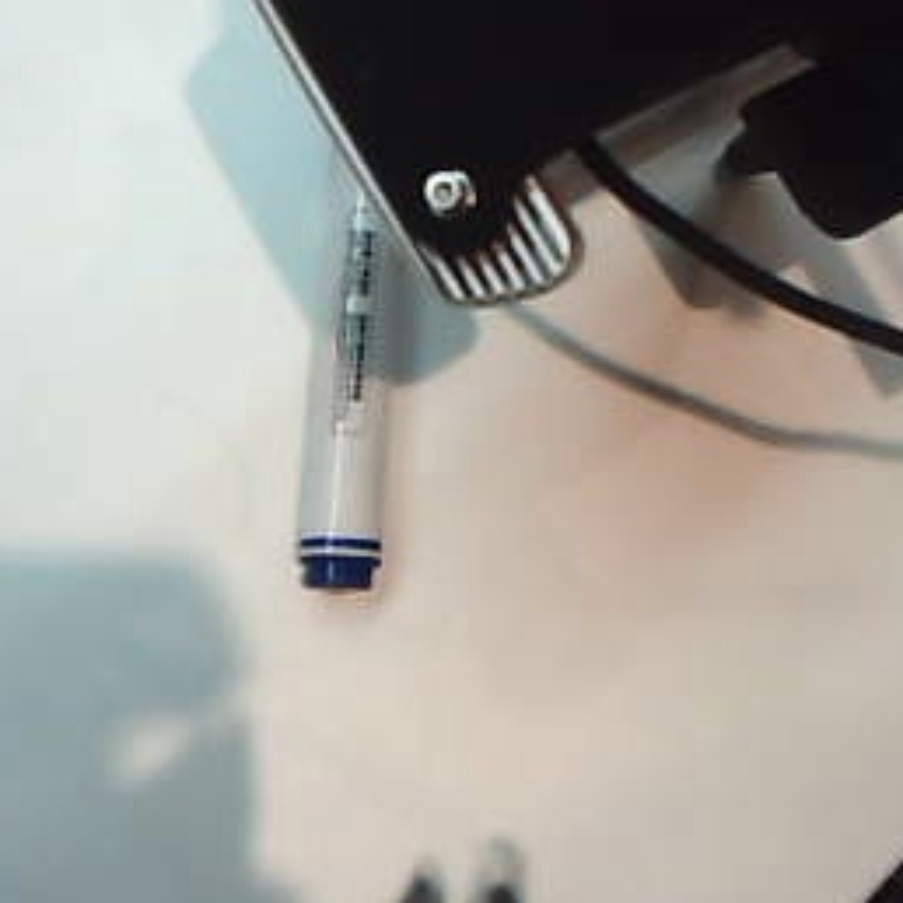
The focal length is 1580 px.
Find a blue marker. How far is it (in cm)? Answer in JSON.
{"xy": [344, 446], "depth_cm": 30.6}
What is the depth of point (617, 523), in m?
0.321
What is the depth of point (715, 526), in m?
0.325
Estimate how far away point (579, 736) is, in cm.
30.9
